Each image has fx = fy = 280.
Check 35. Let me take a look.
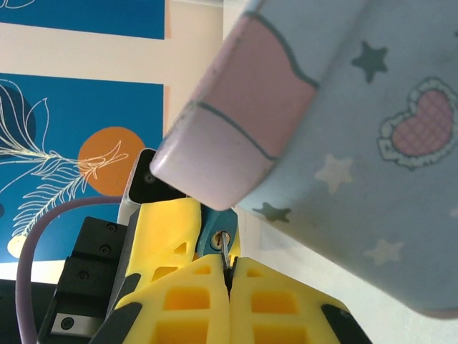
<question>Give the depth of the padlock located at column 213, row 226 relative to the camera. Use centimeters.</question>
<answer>10.8cm.</answer>
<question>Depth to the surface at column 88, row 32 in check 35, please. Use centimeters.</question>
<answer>63.5cm.</answer>
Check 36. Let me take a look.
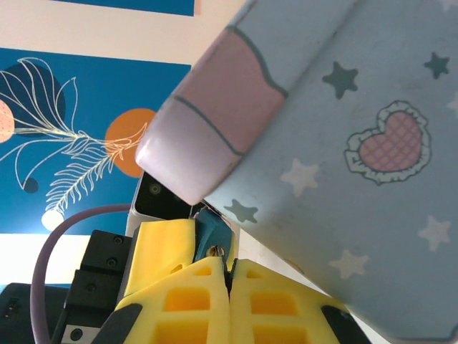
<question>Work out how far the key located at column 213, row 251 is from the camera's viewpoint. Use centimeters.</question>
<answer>11.4cm.</answer>
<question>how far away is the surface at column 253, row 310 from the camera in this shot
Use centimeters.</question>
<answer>6.6cm.</answer>
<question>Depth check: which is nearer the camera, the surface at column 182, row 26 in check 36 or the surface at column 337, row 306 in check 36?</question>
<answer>The surface at column 337, row 306 in check 36.</answer>
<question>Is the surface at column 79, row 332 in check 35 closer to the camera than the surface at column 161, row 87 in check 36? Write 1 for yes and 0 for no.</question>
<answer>1</answer>
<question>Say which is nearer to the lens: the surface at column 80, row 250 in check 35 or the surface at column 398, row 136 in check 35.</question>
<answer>The surface at column 398, row 136 in check 35.</answer>
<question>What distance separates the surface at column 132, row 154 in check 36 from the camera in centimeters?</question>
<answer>65.6cm.</answer>
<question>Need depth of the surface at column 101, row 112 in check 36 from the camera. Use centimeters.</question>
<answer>63.6cm.</answer>
